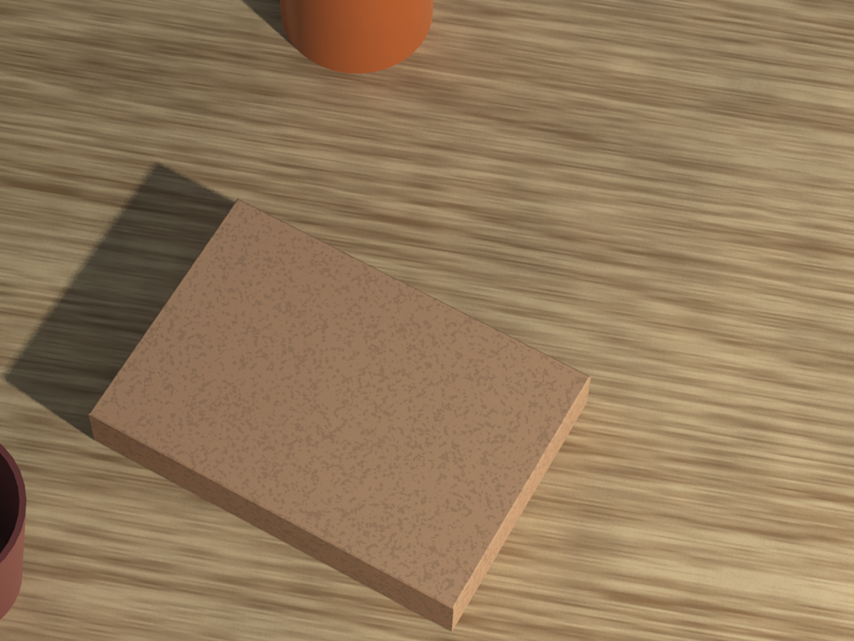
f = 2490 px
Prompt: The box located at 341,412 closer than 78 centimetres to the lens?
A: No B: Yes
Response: A

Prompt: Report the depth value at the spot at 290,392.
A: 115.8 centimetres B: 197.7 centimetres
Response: A

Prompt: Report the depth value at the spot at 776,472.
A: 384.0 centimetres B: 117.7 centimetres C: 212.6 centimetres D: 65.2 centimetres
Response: B

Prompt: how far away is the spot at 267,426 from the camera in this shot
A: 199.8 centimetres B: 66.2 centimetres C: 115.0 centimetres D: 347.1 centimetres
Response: C

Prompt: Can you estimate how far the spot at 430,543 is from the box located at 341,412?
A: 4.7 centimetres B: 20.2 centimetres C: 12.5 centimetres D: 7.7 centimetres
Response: D

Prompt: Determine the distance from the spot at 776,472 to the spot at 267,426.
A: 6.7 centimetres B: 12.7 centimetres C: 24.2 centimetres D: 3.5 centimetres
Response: C

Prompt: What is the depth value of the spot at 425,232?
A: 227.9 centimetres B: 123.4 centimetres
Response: B

